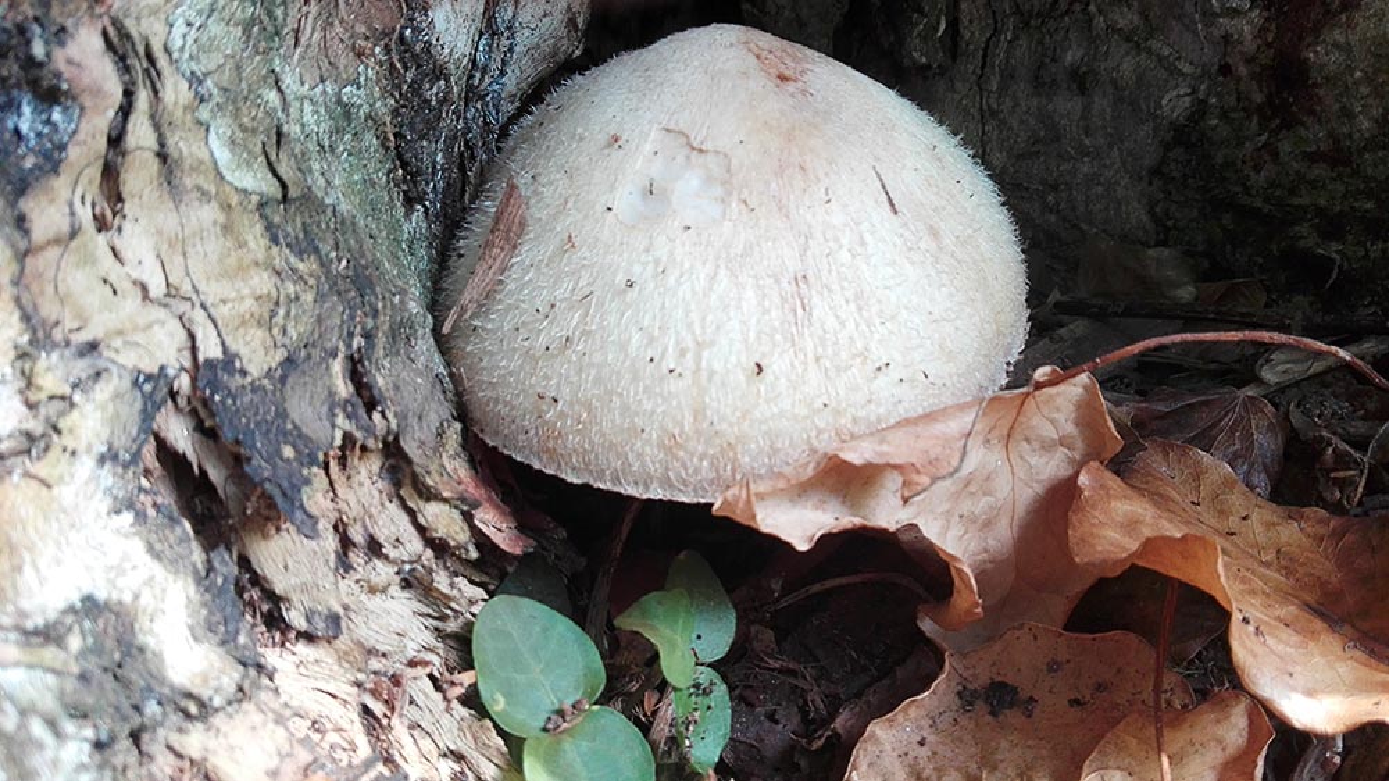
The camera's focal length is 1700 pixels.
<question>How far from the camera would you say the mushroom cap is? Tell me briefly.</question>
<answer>It's roughly 278 mm from the lens.</answer>
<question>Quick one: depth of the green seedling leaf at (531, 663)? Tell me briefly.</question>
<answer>Approximately 284 mm.</answer>
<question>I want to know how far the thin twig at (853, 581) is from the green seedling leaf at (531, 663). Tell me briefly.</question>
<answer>About 67 mm apart.</answer>
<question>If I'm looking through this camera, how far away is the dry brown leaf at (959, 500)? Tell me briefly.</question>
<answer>287 mm or so.</answer>
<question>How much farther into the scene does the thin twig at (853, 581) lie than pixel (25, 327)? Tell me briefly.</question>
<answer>Something like 80 mm.</answer>
